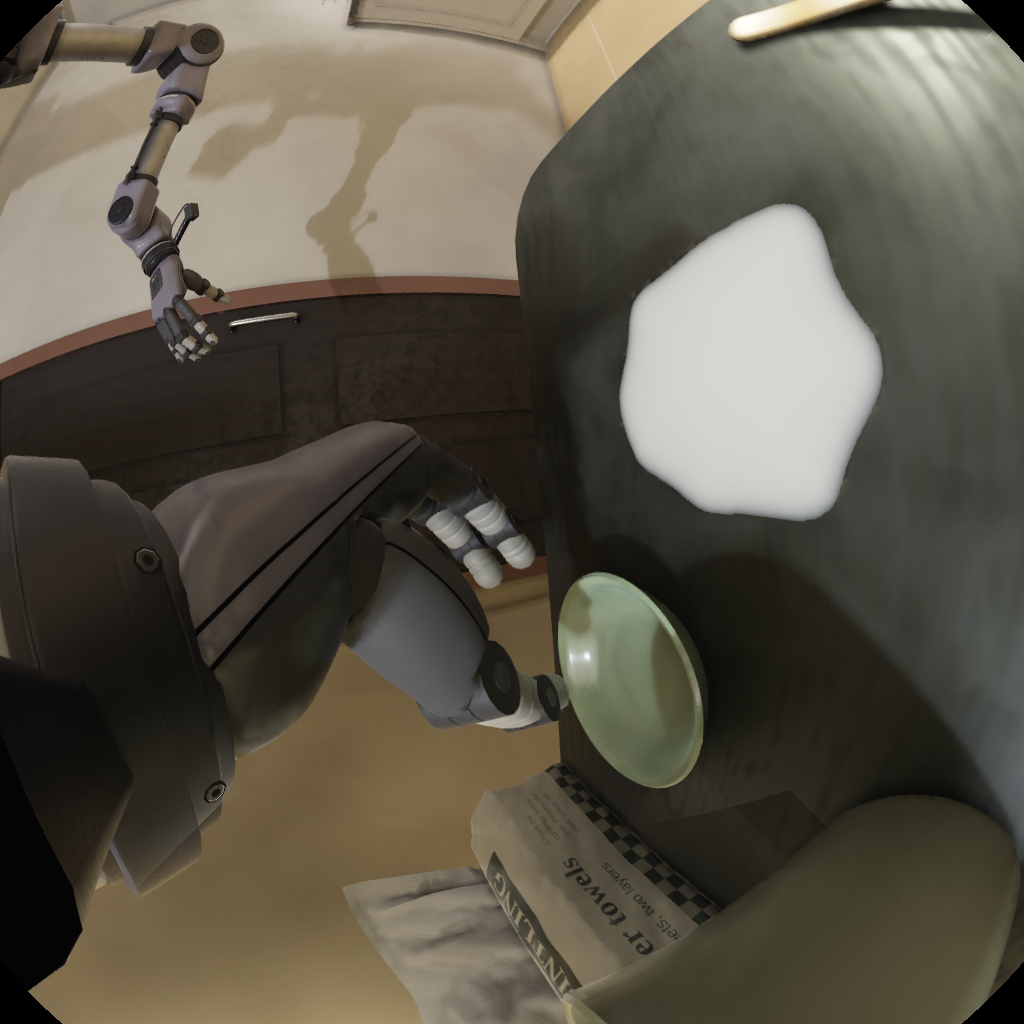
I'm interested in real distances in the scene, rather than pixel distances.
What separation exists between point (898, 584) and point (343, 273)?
1224mm

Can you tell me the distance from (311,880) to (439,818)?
7.74 inches

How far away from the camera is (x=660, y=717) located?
150mm

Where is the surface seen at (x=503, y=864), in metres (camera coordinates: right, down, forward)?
(-0.005, 0.207, 0.179)

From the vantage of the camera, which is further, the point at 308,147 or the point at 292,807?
the point at 308,147

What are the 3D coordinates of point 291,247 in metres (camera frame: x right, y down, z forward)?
(-0.609, -0.730, 0.856)

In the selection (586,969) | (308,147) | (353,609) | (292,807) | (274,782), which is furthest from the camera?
(308,147)

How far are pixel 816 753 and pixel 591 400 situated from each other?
0.16m

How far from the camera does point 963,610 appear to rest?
49 millimetres

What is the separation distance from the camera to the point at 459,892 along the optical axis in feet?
0.62

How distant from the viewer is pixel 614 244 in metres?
0.14

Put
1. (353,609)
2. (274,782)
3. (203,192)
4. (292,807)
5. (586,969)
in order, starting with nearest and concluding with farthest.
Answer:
(353,609)
(586,969)
(292,807)
(274,782)
(203,192)

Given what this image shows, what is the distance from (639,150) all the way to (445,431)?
1014mm

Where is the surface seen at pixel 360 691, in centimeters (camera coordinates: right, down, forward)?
(-32.4, 38.4, 78.1)

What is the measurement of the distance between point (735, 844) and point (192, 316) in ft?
2.38

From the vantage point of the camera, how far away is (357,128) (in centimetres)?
84.9

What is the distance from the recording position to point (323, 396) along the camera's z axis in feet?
3.12

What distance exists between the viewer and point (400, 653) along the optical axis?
0.251 ft

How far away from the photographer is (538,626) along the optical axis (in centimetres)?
105.8

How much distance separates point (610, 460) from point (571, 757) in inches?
8.02

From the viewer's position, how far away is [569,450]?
19.8 centimetres

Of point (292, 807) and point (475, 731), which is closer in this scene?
point (292, 807)

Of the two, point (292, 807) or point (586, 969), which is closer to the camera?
point (586, 969)
